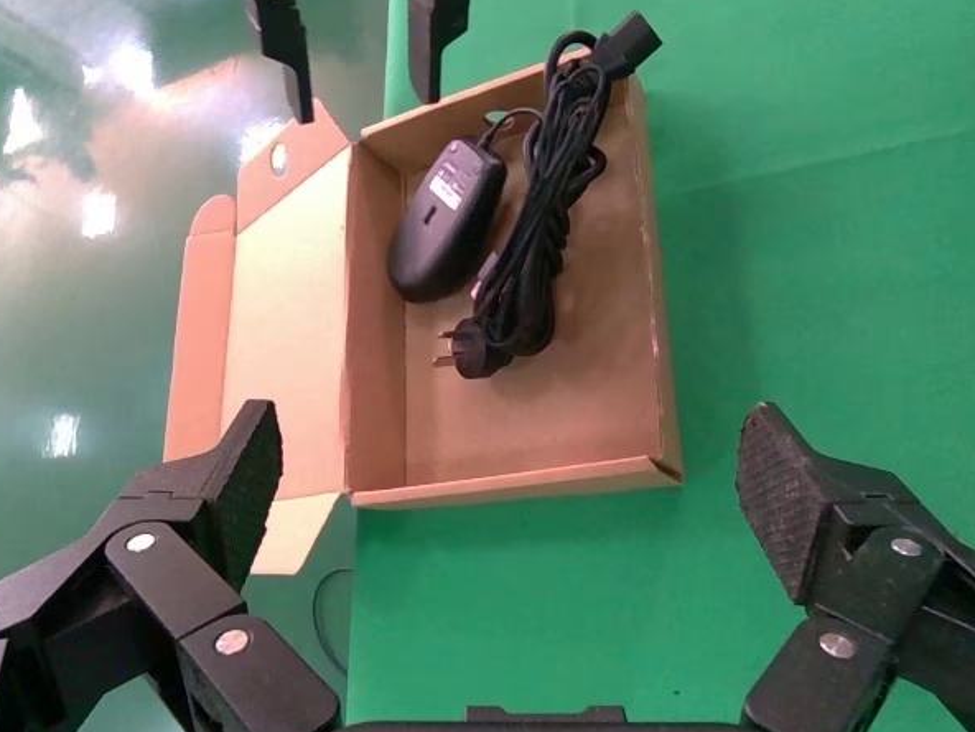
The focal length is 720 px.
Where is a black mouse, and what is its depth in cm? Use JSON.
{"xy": [445, 215], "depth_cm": 40.9}
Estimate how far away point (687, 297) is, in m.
0.39
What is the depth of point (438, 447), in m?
0.43
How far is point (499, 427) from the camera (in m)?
0.42
